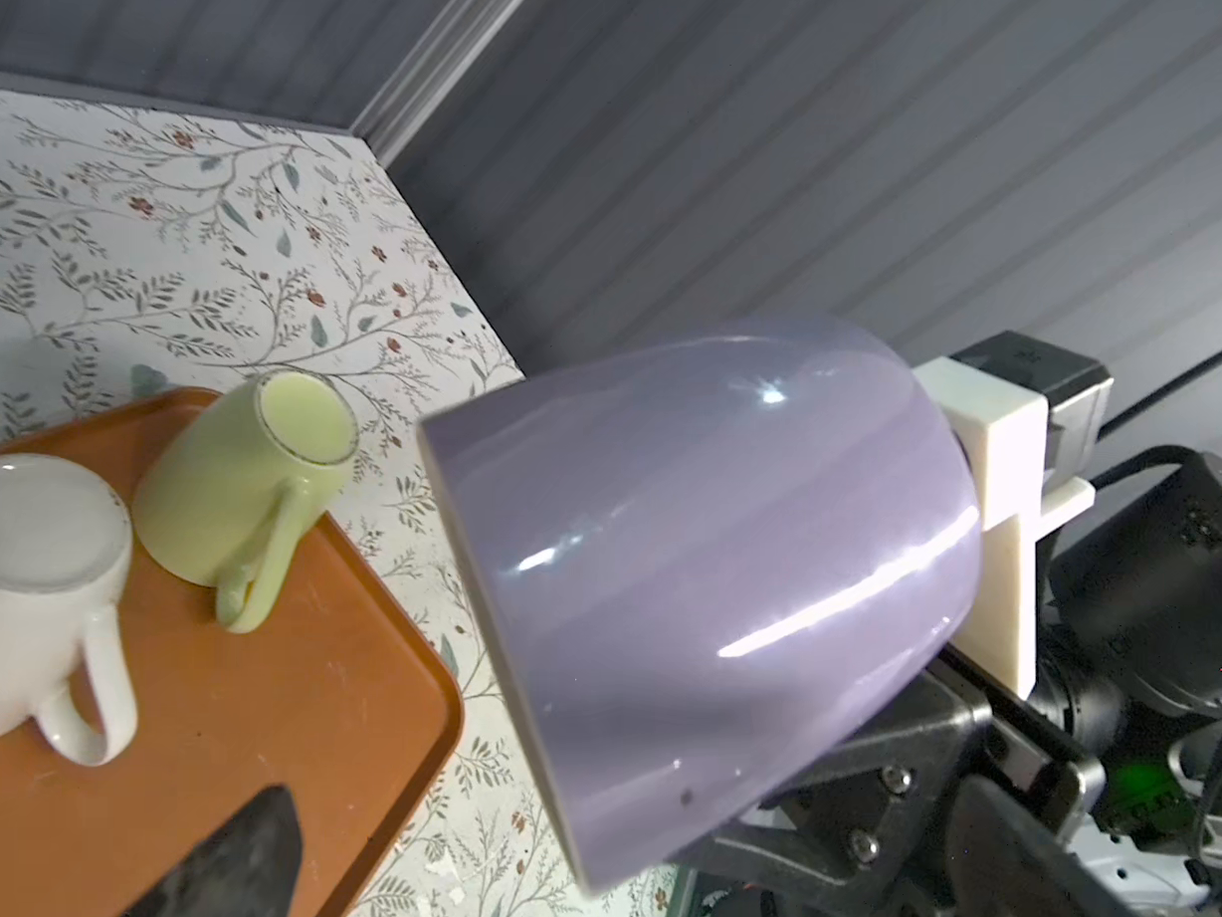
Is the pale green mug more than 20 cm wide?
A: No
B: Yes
A: No

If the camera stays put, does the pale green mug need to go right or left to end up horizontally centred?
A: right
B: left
A: right

